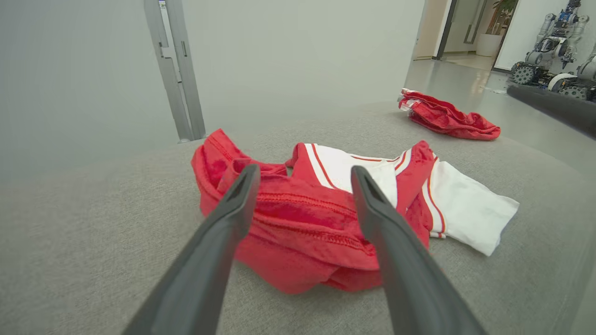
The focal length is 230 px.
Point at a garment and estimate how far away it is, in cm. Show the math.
Location: (433, 113)
Edges: (400, 102), (497, 137)
Size in the image = √((497 - 400)² + (137 - 102)²) = 103 px
Real size ≈ 20.1 cm
Depth = focal length × real size / size in the image = 230 × 20.1 / 103 = 44.9 cm
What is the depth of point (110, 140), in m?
0.574
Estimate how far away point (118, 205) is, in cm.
24.7
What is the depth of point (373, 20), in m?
0.850
